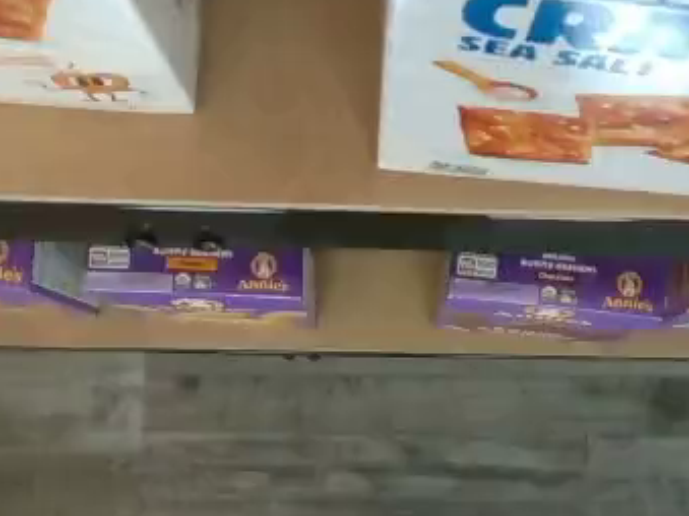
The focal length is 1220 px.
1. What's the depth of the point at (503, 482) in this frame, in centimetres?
Close to 100.9 centimetres.
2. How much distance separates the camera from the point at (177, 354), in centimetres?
Depth: 103.0 centimetres.
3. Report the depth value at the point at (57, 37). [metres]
Close to 0.259 metres.
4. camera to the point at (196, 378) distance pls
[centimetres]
I'd say 102.8 centimetres.
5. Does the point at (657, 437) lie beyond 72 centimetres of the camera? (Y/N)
Y
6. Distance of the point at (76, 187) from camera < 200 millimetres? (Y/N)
N
